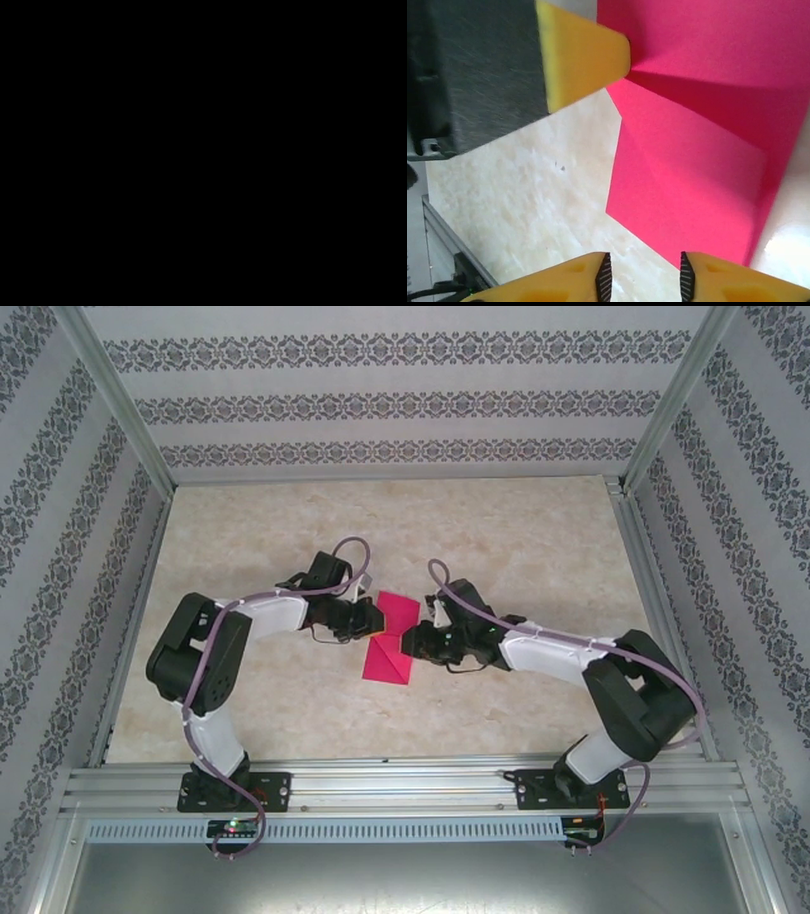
**Question:** How far to the side of the end effector does the sheet at x=708, y=73 lie (mm)? Tell me briefly.
**Answer:** My estimate is 28 millimeters right.

**Question:** how far is the sheet at x=708, y=73 in front of gripper along the direction its pointing
I need it in mm. Tell me briefly.
**Answer:** 70 millimeters ahead.

